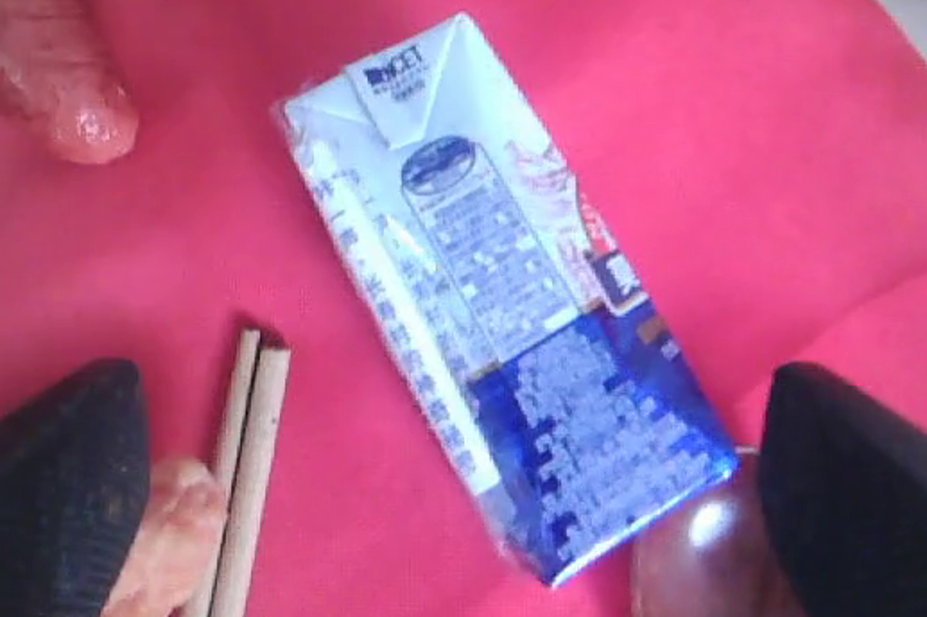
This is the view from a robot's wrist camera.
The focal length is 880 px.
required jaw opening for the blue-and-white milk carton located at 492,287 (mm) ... 52
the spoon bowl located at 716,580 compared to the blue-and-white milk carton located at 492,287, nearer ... blue-and-white milk carton
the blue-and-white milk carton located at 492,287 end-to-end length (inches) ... 4
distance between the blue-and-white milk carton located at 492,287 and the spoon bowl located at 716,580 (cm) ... 9
